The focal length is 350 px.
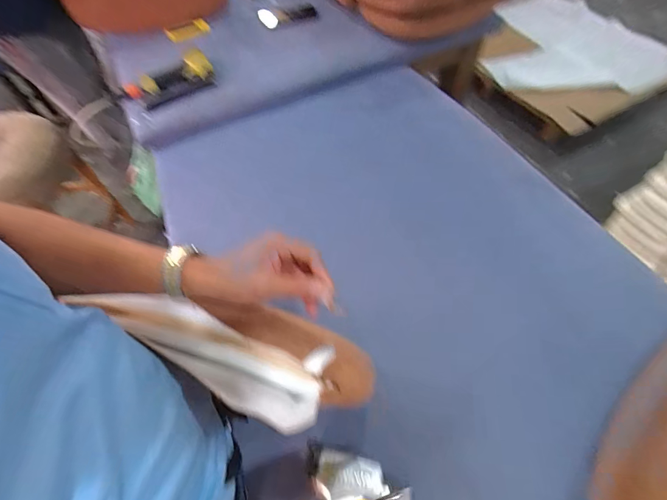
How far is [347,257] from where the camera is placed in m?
0.95

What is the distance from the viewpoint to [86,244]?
338 mm

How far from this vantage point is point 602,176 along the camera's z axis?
162.0 cm

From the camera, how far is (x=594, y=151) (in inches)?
64.15

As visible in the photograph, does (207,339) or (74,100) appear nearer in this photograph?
(207,339)

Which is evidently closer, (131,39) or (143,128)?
(143,128)

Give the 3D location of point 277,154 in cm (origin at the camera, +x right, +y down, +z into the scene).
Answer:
(-14.2, -24.3, 88.5)

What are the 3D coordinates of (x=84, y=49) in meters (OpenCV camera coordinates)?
(-0.741, -0.596, 1.031)

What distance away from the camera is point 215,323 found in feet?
1.28

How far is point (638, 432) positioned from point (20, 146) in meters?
1.83

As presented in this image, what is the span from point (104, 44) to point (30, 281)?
1.20 m

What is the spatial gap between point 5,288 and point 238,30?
121.2cm

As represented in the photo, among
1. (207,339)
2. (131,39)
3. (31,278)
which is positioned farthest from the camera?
(131,39)

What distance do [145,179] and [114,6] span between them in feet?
1.70

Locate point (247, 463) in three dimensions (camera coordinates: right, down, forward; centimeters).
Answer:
(-12.1, 29.9, 48.6)

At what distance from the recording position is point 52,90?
103.1 cm

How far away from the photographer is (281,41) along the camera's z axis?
1.04 meters

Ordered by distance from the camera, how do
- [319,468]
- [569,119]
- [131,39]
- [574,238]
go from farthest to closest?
[569,119] → [131,39] → [574,238] → [319,468]

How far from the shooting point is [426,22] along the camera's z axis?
3.011ft

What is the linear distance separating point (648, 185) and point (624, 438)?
1.00m

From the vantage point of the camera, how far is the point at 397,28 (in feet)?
3.04

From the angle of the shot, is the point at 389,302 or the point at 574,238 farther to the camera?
the point at 389,302

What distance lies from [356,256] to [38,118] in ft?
4.28
